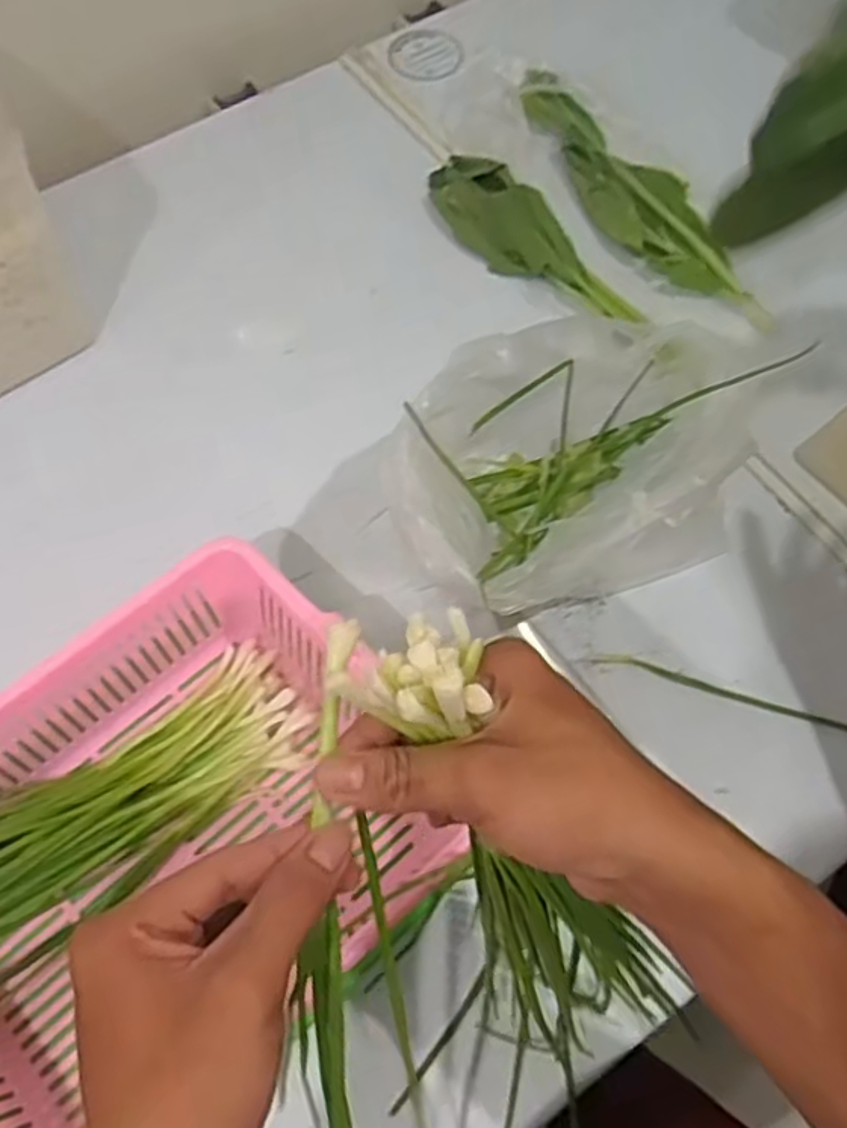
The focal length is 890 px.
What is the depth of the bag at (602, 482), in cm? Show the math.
Endpoints: (387, 452), (817, 344)
True span ≈ 30.3 cm
Span in pixels = sqrt((817 - 387)^2 + (452 - 344)^2) = 443 px
Distance from the camera = focal length * true span / span in pixels = 890 * 30.3 / 443 = 60.9 cm
